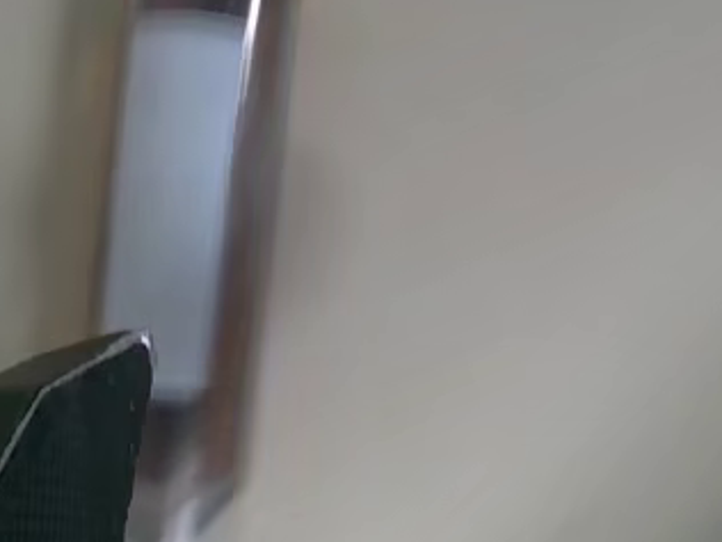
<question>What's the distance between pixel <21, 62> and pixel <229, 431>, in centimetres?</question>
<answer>7.2</answer>
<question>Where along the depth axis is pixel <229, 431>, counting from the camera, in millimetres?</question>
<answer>143</answer>
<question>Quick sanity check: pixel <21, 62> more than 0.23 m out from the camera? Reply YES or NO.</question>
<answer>NO.</answer>
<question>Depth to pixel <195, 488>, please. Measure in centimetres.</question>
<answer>14.0</answer>
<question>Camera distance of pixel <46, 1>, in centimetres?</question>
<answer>15.7</answer>
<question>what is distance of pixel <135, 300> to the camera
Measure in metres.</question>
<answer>0.137</answer>
